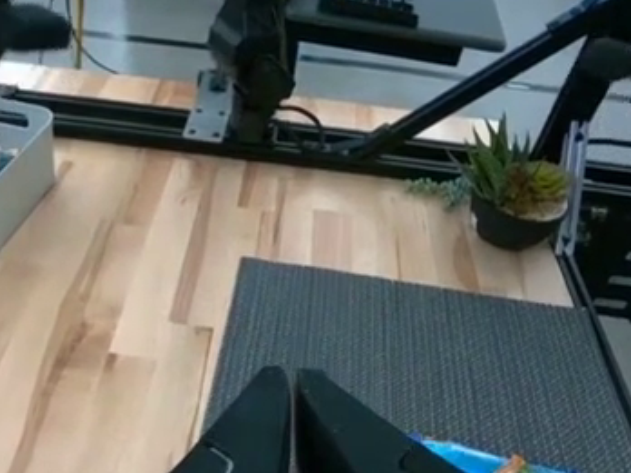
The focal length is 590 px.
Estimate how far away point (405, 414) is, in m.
0.495
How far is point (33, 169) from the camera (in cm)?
62.2
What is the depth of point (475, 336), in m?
0.562
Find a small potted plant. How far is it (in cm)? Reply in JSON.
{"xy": [519, 185], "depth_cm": 61.6}
